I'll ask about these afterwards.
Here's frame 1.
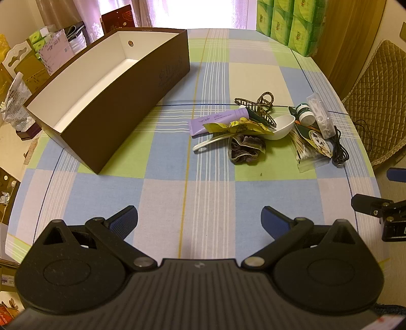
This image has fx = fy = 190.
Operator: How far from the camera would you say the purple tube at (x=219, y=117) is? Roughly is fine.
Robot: 340 millimeters.
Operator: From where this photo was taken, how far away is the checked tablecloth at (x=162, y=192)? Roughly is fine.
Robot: 287 millimeters.
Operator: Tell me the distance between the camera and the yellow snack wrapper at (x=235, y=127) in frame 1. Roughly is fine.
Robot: 295 millimeters.
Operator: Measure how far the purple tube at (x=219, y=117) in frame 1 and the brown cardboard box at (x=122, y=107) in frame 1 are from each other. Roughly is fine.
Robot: 176 millimeters.
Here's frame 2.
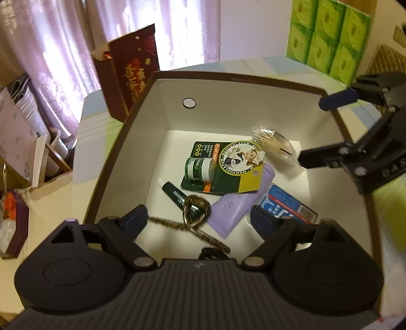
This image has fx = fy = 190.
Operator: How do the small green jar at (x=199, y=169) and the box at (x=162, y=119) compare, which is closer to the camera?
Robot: The small green jar.
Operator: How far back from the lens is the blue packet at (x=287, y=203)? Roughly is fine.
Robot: 212 millimeters.
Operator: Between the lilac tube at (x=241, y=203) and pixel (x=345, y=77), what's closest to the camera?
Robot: The lilac tube at (x=241, y=203).
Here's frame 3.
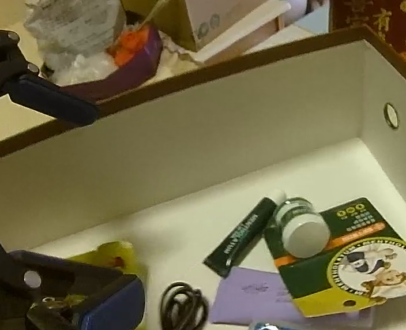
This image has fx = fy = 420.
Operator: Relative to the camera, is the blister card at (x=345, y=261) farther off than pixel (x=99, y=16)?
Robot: No.
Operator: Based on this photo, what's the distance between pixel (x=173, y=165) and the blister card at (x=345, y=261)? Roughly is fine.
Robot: 142 millimeters.
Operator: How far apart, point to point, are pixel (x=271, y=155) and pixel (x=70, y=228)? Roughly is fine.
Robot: 173 millimeters.
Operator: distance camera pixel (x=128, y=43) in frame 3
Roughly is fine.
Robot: 1005 millimeters.
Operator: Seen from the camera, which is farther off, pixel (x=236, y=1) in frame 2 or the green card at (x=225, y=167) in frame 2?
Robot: Pixel (x=236, y=1) in frame 2.
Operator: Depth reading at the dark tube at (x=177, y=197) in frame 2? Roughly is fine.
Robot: 248 millimeters.
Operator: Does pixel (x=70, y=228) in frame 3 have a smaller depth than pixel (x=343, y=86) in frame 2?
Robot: Yes.
